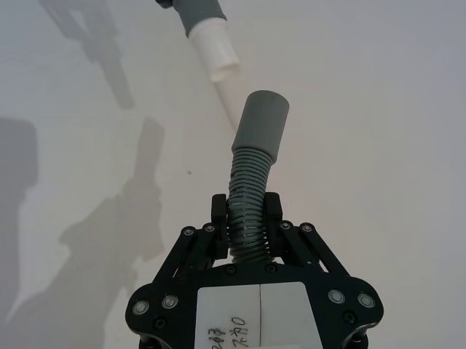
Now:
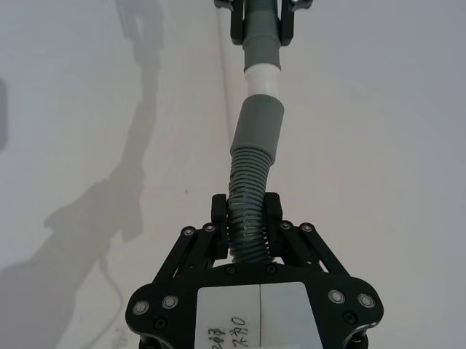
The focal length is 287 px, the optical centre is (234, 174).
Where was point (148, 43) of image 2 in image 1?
[84, 39]
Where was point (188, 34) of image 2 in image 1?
[129, 11]
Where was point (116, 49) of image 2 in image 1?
[47, 60]
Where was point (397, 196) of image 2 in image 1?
[412, 114]
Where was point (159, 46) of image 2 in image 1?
[99, 37]
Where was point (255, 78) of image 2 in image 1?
[195, 44]
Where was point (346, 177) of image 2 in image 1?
[352, 110]
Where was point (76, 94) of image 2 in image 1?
[19, 127]
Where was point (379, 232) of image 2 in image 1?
[402, 158]
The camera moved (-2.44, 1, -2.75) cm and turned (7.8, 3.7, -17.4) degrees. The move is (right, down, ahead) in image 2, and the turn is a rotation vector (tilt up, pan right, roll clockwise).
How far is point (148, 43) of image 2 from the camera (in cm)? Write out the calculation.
In image 1: (84, 39)
Lens distortion: small
Corrected for the turn = (84, 39) rotated by (-7.8, -3.7, 17.4) degrees = (111, 41)
Shift in x = 111 - 148 = -37 px
Pixels from centre = 111 - 234 = -123 px
Depth = (focal length * move right - pixels from centre * move ahead) / shift = (287 * (-2.44) - (-123) * (-2.75)) / (-37) = (-700.28 - 338.25) / (-37) = -1038.53 / (-37) = 28.1 cm
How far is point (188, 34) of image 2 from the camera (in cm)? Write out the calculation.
In image 1: (129, 11)
Lens distortion: small
Corrected for the turn = (129, 11) rotated by (-7.8, -3.7, 17.4) degrees = (162, 31)
Shift in x = 162 - 188 = -26 px
Pixels from centre = 162 - 234 = -72 px
Depth = (focal length * move right - pixels from centre * move ahead) / shift = (287 * (-2.44) - (-72) * (-2.75)) / (-26) = (-700.28 - 198) / (-26) = -898.28 / (-26) = 34.5 cm
